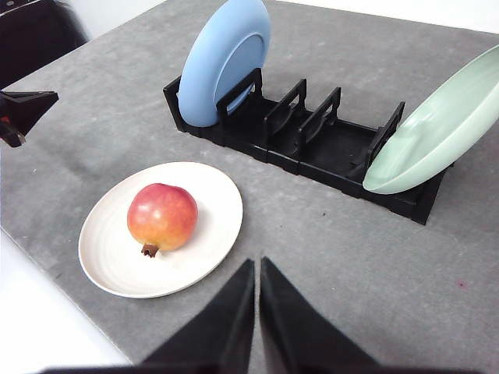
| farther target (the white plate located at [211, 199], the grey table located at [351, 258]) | white plate |
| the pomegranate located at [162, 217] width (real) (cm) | 8 |
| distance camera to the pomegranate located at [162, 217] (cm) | 38 |
